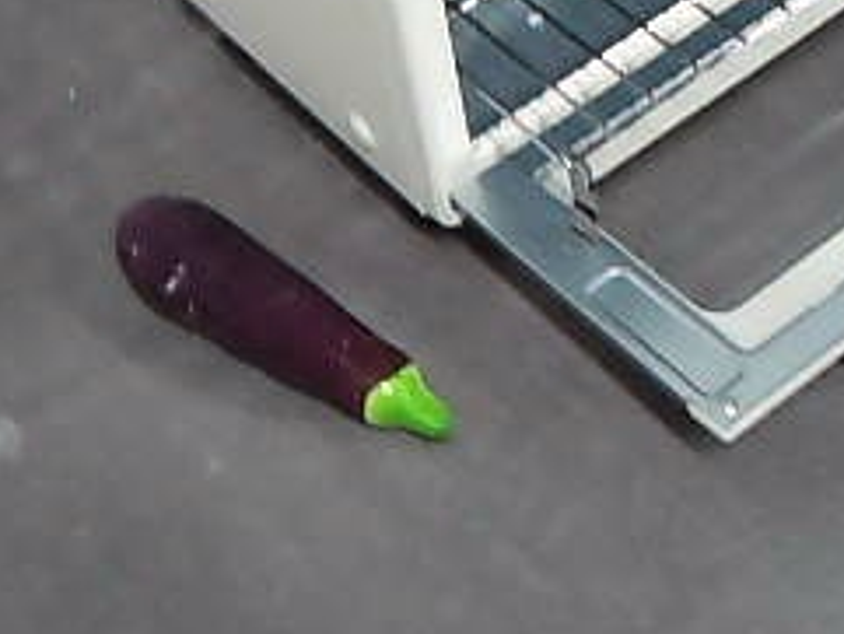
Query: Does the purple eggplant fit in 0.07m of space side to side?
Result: Yes
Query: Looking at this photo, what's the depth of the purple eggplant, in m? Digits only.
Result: 0.624
